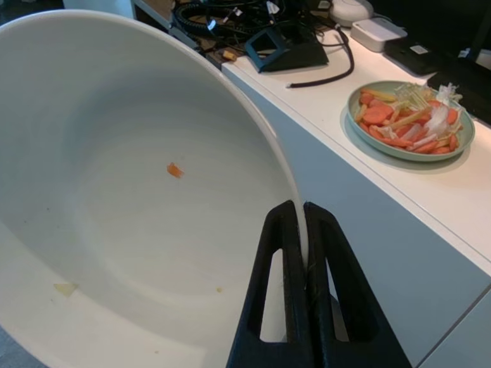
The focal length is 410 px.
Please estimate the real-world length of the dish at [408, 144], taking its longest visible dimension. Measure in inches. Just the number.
7.6
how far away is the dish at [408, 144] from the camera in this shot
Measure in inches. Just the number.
22.9
